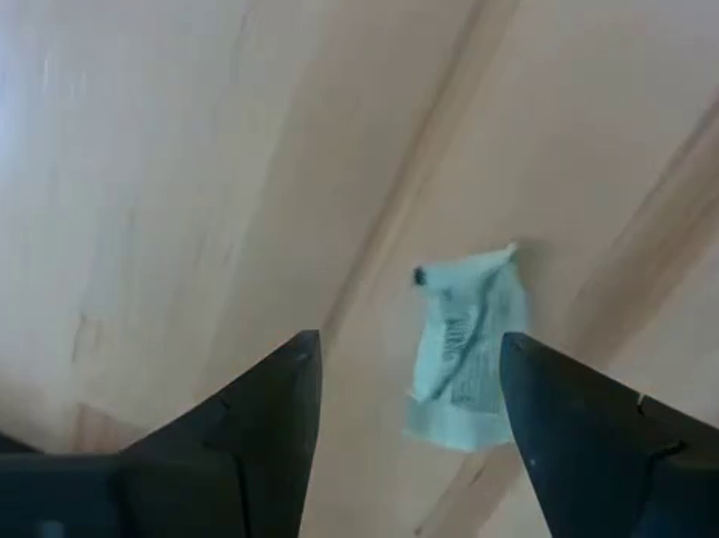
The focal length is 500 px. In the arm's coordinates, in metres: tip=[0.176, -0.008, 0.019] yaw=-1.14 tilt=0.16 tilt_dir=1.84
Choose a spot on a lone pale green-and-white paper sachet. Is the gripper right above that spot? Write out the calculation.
Lone pale green-and-white paper sachet: pixel (463, 364)
Where the gripper would land: (420, 308)
Offset right in the picture ≈ 0.012 m
Offset up in the picture ≈ -0.017 m
Picture right, in the arm's axes = (cos(yaw), sin(yaw)) = (cos(-1.14), sin(-1.14)) = (0.418, -0.909)
Picture up, in the arm's axes = (-sin(yaw), cos(yaw)) = (0.909, 0.418)
Move = offset right × picture right + offset up × picture up = 0.012 × (0.418, -0.909) + (-0.017) × (0.909, 0.418) = (-0.010, -0.018) m
New position = tip + move = (0.176, -0.008) + (-0.010, -0.018) = (0.166, -0.026) m
Length of the move = √((-0.010)² + (-0.018)²) = 0.021 m
Lined up (within 0.02 m)? 0.021 ≥ 0.02, so no
